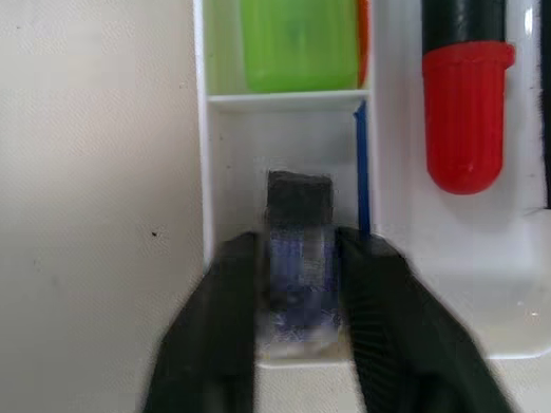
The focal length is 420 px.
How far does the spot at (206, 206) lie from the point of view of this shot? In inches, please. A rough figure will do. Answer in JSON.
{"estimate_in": 4}
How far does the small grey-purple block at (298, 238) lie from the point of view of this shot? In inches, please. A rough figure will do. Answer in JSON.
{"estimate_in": 3}
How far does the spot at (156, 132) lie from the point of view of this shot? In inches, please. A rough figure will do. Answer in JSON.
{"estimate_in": 4}
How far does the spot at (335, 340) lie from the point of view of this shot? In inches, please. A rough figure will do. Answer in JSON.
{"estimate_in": 4}
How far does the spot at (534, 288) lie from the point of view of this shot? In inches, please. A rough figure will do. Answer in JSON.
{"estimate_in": 4}
